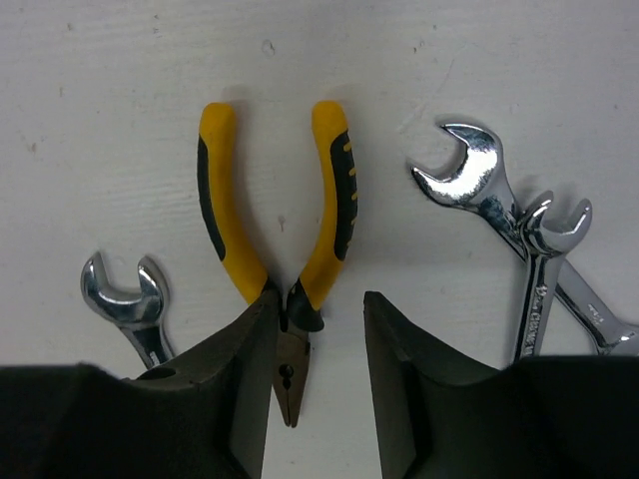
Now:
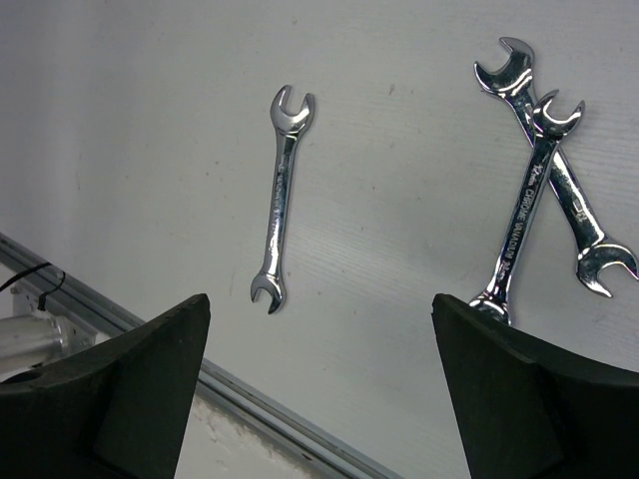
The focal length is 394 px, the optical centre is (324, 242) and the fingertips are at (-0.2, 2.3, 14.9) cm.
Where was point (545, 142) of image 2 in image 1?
[547, 259]
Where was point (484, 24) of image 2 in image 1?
[401, 98]
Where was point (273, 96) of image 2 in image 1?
[77, 277]
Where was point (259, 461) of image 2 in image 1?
out of view
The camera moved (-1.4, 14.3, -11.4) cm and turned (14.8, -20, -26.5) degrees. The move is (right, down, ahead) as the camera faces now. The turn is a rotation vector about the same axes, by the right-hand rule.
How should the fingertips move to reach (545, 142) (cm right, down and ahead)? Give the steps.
In image 1: (547, 259)
Lens distortion: small
Without the rotation = (547, 259) rotated by (-14.8, 20, 26.5) degrees = (740, 574)
Disparity in y = 574 - 142 = 432 px
Pixels from centre = 574 - 242 = 332 px
Depth = (focal length · move down - pixels from centre · move ahead) / disparity = (394 · 14.3 - 332 · (-11.4)) / 432 = (5634.2 - (-3784.8)) / 432 = 9419 / 432 = 21.8 cm
Right of the camera ≈ 12.4 cm
Down from the camera ≈ -5.6 cm
From the fingertips = (right, down, depth) - fingertips = (12.4, -5.6, 21.8) - (-0.2, 2.3, 14.9) = (12.6, -7.9, 6.9) cm
Is that point where the fingertips would close? no
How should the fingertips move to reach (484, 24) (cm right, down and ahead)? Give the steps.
In image 1: (401, 98)
Lens distortion: small
Without the rotation = (401, 98) rotated by (-14.8, 20, 26.5) degrees = (591, 277)
Disparity in y = 277 - 24 = 253 px
Pixels from centre = 277 - 242 = 35 px
Depth = (focal length · move down - pixels from centre · move ahead) / disparity = (394 · 14.3 - 35 · (-11.4)) / 253 = (5634.2 - (-399)) / 253 = 6033.2 / 253 = 23.8 cm
Right of the camera ≈ 9.8 cm
Down from the camera ≈ -13.3 cm
From the fingertips = (right, down, depth) - fingertips = (9.8, -13.3, 23.8) - (-0.2, 2.3, 14.9) = (10.0, -15.6, 8.9) cm
Is that point where the fingertips would close? no
